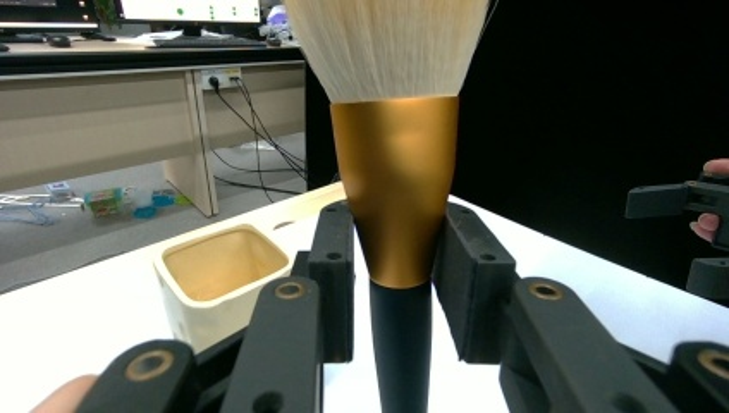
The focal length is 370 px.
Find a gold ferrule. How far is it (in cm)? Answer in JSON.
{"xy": [396, 133], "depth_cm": 8.0}
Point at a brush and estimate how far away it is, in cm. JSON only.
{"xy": [387, 49], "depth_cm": 7.6}
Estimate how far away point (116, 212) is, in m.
1.784
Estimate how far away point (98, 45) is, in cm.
126.0
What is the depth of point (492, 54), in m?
1.046
